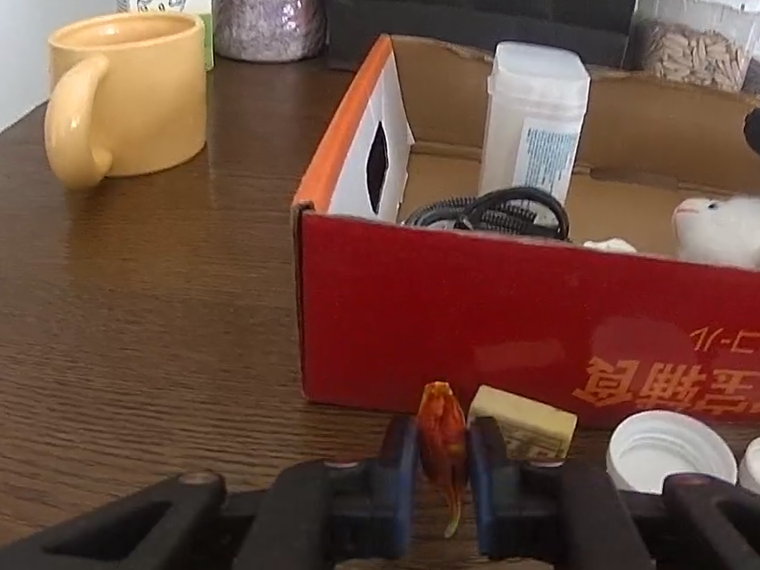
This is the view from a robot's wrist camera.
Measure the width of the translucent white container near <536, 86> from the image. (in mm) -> Roughly 43 mm
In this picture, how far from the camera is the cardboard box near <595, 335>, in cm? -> Roughly 19.3 cm
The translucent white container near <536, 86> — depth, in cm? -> Roughly 28.3 cm
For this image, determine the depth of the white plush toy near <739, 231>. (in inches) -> Roughly 10.2 in
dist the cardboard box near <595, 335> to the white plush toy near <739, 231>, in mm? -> Roughly 108 mm
